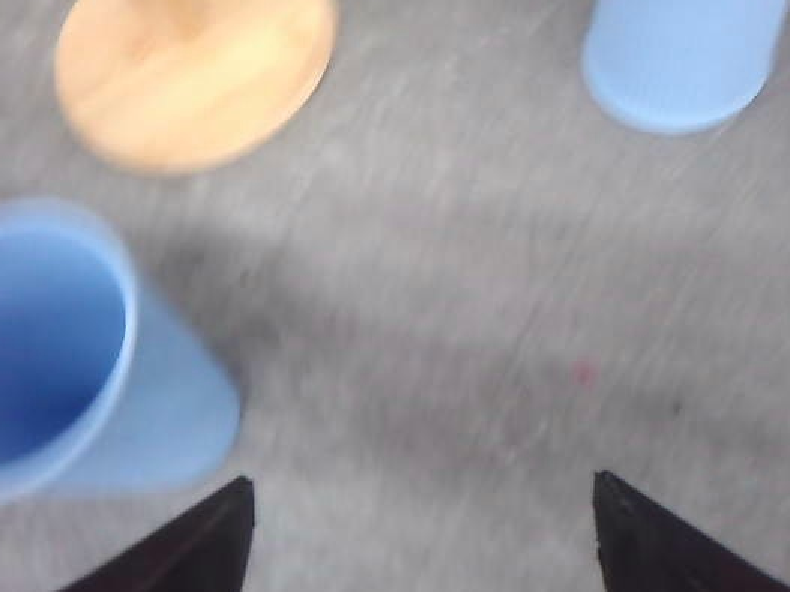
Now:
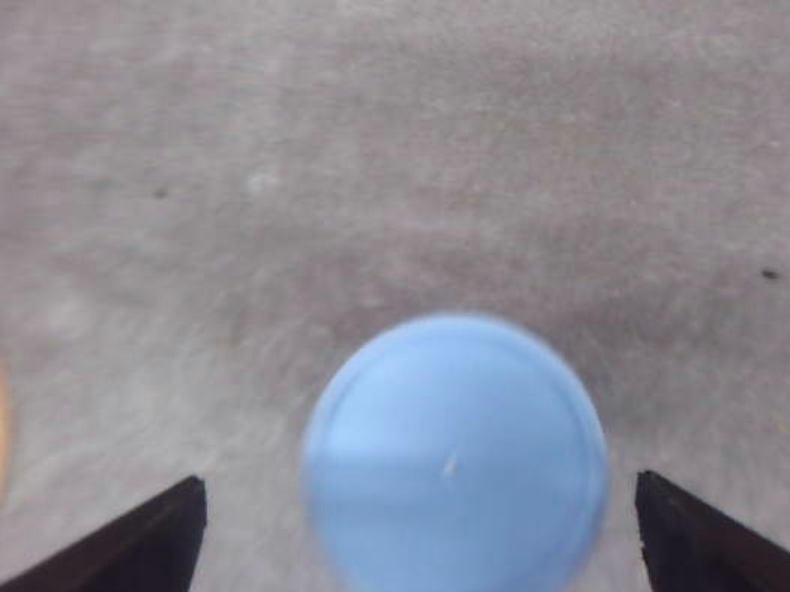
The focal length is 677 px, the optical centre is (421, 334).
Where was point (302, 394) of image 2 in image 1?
[546, 10]
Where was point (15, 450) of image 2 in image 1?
[336, 42]
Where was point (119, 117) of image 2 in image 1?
out of view
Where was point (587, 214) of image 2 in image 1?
out of view
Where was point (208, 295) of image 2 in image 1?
out of view
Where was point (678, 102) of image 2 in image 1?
out of view
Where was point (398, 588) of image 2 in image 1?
out of view
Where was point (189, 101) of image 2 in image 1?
out of view
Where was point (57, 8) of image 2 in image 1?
out of view
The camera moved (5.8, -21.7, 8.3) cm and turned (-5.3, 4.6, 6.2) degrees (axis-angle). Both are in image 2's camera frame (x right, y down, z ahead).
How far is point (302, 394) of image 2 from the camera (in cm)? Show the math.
Match in image 1: (546, 10)
Lens distortion: small
With the camera's turn undone = (546, 10) rotated by (5.3, -4.6, -6.2) degrees = (455, -76)
Disparity in y = -76 - 394 = -470 px
Pixels from centre = -76 - 334 = -410 px
Depth = (focal length × move down - pixels from centre × move ahead) / disparity = (677 × (-21.7) - (-410) × 8.3) / (-470) = (-14690.9 - (-3403)) / (-470) = -11287.9 / (-470) = 24.0 cm
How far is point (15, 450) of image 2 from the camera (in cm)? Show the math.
Match in image 1: (336, 42)
Lens distortion: small
With the camera's turn undone = (336, 42) rotated by (5.3, -4.6, -6.2) degrees = (238, -26)
Disparity in y = -26 - 450 = -476 px
Pixels from centre = -26 - 334 = -360 px
Depth = (focal length × move down - pixels from centre × move ahead) / disparity = (677 × (-21.7) - (-360) × 8.3) / (-476) = (-14690.9 - (-2988)) / (-476) = -11702.9 / (-476) = 24.6 cm
